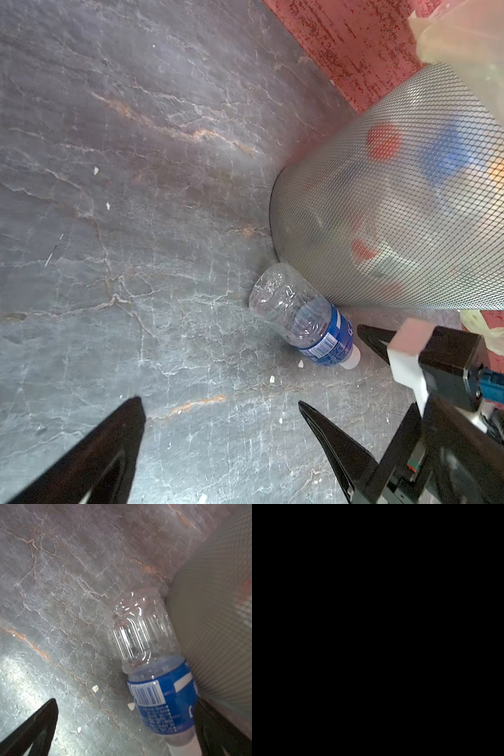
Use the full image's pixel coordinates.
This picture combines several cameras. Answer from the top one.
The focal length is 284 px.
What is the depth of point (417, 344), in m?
0.167
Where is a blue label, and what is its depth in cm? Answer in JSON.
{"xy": [332, 339], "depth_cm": 31.0}
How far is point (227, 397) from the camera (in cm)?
28.1
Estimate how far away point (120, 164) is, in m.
0.252
